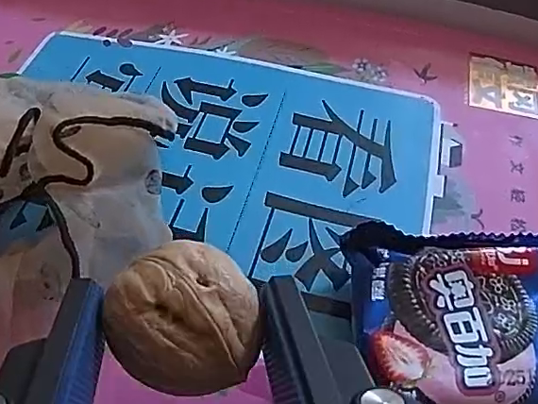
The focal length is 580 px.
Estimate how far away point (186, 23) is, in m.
0.250
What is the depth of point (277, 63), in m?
0.227
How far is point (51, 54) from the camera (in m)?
0.243
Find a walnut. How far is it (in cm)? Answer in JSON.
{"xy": [182, 316], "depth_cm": 10.7}
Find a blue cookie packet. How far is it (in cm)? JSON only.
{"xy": [470, 335], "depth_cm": 11.9}
